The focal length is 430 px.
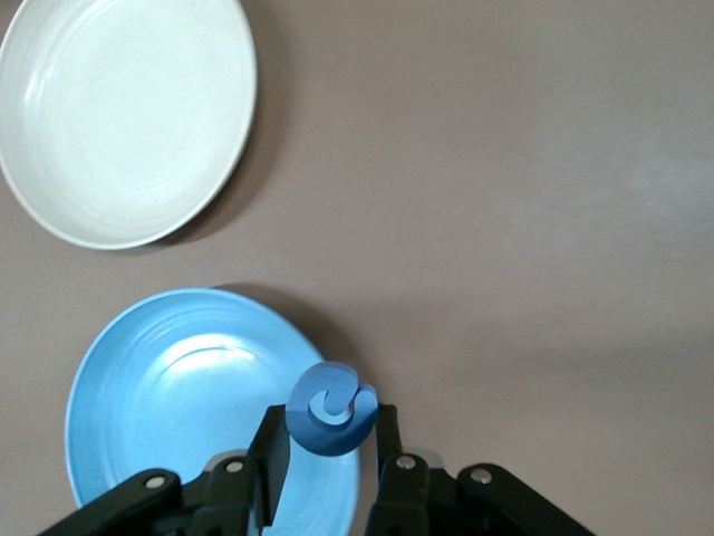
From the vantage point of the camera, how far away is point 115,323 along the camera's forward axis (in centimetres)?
29.4

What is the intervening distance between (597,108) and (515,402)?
16.9 cm

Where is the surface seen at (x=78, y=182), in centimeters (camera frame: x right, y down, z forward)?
(-21.7, -6.7, 32.9)

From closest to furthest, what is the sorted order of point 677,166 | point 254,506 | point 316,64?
point 254,506 < point 677,166 < point 316,64

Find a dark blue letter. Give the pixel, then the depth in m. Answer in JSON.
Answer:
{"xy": [331, 408], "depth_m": 0.152}

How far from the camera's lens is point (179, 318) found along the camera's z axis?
0.29 meters

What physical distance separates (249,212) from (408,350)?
13.5 cm

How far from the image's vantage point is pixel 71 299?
1.082 feet

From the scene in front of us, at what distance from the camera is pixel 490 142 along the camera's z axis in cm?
24.8

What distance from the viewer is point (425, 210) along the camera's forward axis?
0.26 metres

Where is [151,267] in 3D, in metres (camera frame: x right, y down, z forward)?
(-0.150, -0.002, 0.308)

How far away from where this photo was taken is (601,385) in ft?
0.77

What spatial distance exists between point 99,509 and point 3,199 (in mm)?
355

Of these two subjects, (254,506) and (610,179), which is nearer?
(254,506)

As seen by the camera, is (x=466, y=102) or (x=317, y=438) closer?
(x=317, y=438)

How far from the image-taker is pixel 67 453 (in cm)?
30.2

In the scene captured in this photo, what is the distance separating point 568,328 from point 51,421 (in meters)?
0.38

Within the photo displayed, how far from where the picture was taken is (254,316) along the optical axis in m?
0.27
